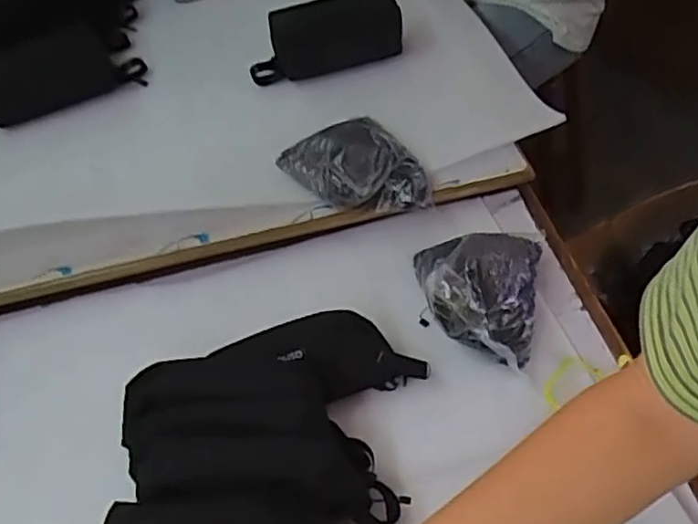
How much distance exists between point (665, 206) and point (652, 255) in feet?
0.267

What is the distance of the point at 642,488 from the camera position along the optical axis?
37.7cm

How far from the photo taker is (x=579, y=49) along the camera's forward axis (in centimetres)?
125.1

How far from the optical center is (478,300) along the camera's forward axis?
633 mm

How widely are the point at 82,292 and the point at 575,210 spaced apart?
137.6 centimetres

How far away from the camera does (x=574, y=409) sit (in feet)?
1.323

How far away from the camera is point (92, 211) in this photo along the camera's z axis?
1175mm

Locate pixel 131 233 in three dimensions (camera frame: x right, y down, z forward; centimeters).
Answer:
(-24.6, -3.3, 77.9)

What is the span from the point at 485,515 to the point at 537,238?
0.411 m

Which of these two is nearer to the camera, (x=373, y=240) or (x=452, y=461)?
(x=452, y=461)

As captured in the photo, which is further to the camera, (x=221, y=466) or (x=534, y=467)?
(x=221, y=466)

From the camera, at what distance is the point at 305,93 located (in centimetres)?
107.6

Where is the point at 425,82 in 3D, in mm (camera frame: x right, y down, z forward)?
(140, -326, 1214)

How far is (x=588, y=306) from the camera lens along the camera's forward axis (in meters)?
0.708

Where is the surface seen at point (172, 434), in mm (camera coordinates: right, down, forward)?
(-143, 140, 555)

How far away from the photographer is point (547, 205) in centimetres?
166.0

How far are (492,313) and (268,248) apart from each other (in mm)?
290

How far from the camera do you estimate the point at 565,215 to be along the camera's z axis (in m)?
1.751

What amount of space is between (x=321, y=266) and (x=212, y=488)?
1.143 ft

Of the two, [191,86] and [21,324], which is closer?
[21,324]

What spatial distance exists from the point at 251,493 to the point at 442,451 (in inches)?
7.12

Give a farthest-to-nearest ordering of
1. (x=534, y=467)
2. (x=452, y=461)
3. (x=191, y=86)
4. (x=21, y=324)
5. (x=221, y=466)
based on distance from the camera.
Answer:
1. (x=191, y=86)
2. (x=21, y=324)
3. (x=452, y=461)
4. (x=221, y=466)
5. (x=534, y=467)

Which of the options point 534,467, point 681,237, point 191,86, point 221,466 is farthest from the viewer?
point 191,86
